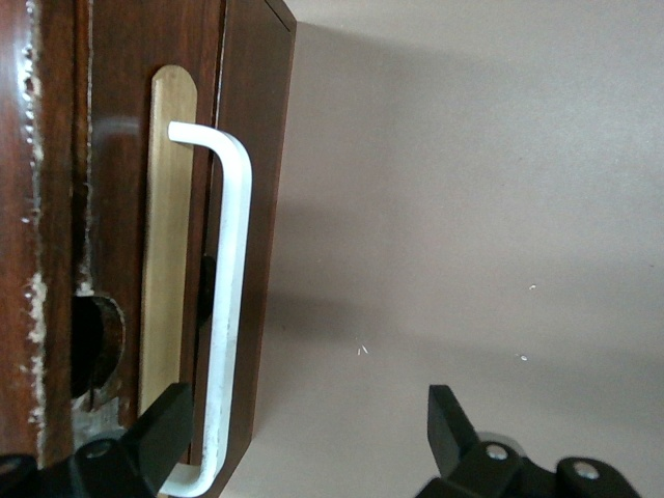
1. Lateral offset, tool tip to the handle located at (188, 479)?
left by 0.057 m
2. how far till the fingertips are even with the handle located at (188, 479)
0.015 m
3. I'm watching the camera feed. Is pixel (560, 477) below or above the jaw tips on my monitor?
below
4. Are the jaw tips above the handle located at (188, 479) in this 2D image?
yes
